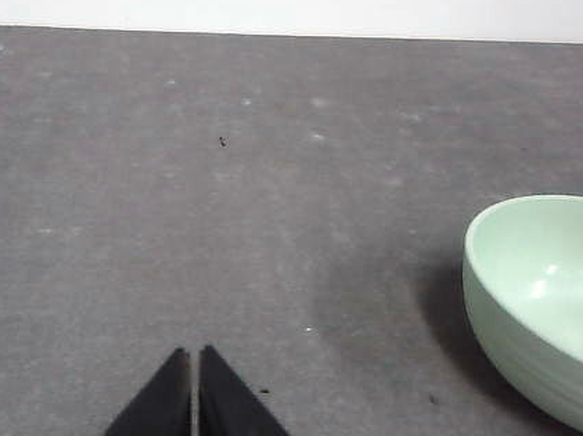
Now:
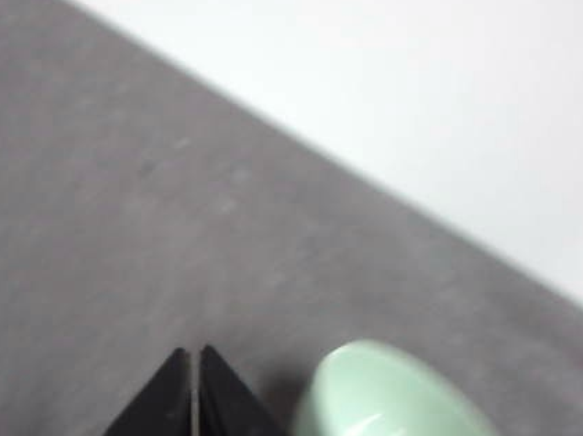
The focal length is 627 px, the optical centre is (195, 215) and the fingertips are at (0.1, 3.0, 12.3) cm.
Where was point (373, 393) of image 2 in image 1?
[541, 243]
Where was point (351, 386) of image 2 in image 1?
[512, 247]
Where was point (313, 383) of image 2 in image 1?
[463, 260]
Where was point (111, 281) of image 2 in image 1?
[227, 254]
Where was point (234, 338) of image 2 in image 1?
[374, 253]
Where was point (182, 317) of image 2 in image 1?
[311, 257]
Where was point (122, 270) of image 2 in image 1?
[234, 239]
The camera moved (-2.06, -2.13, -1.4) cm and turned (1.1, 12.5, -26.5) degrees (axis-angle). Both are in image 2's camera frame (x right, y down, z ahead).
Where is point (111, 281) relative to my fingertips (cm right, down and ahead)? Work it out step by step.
Same point in image 1: (227, 254)
Lens distortion: small
Without the rotation = (227, 254) rotated by (-1.1, -12.5, 26.5) degrees = (70, 245)
Parallax in x = 70 - 111 = -41 px
Pixels from centre = 70 - 195 = -125 px
Depth = (focal length * move right - pixels from centre * move ahead) / parallax = (627 * (-2.06) - (-125) * (-1.4)) / (-41) = (-1291.62 - 175) / (-41) = -1466.62 / (-41) = 35.8 cm
Right of the camera = (x - centre x) * depth / focal length = (111 - 195) * 35.8 / 627 = -4.8 cm
Down from the camera = (y - centre y) * depth / focal length = (281 - 215) * 35.8 / 627 = 3.8 cm
Offset = (right, down, depth) - fingertips = (-4.8, 3.8, 35.8) - (0.1, 3.0, 12.3) = (-4.9, 0.8, 23.5) cm
Between the fingers? no
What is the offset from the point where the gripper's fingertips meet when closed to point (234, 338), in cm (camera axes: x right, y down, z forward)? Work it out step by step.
Same point in image 1: (374, 253)
Lens distortion: small
Without the rotation = (374, 253) rotated by (-1.1, -12.5, 26.5) degrees = (201, 306)
Parallax in x = 201 - 234 = -33 px
Pixels from centre = 201 - 195 = 6 px
Depth = (focal length * move right - pixels from centre * move ahead) / parallax = (627 * (-2.06) - 6 * (-1.4)) / (-33) = (-1291.62 - (-8.4)) / (-33) = -1283.22 / (-33) = 38.9 cm
Right of the camera = (x - centre x) * depth / focal length = (234 - 195) * 38.9 / 627 = 2.4 cm
Down from the camera = (y - centre y) * depth / focal length = (338 - 215) * 38.9 / 627 = 7.6 cm
Offset = (right, down, depth) - fingertips = (2.4, 7.6, 38.9) - (0.1, 3.0, 12.3) = (2.3, 4.6, 26.6) cm
Between the fingers? no
